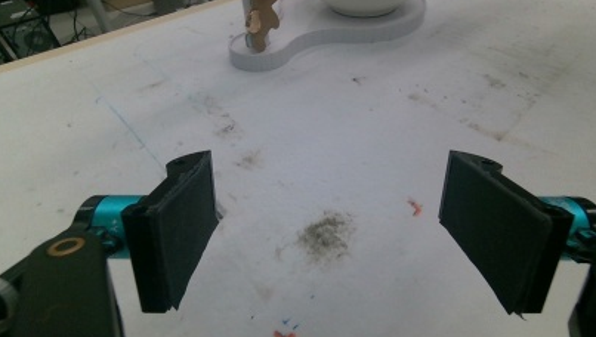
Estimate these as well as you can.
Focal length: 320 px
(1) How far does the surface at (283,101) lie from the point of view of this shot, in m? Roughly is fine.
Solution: The surface at (283,101) sits 0.26 metres from the camera.
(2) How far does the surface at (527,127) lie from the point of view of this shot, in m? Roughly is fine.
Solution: The surface at (527,127) sits 0.23 metres from the camera.
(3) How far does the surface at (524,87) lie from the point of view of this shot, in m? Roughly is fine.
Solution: The surface at (524,87) sits 0.26 metres from the camera.
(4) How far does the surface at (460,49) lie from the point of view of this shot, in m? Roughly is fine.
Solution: The surface at (460,49) sits 0.31 metres from the camera.
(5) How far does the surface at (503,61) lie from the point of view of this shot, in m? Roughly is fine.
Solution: The surface at (503,61) sits 0.29 metres from the camera.
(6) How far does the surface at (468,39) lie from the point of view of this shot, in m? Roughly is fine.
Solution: The surface at (468,39) sits 0.33 metres from the camera.
